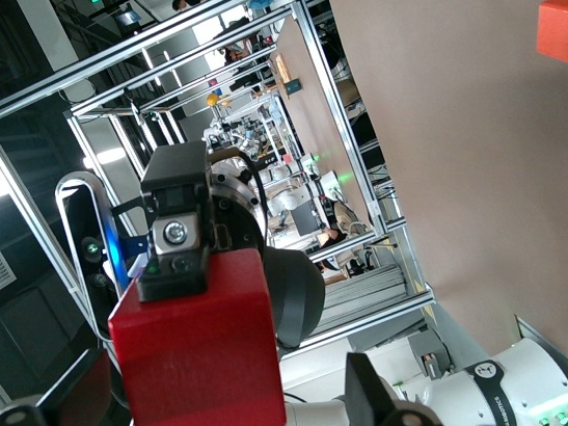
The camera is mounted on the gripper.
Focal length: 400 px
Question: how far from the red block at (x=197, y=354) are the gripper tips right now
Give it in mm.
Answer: Looks like 31 mm.

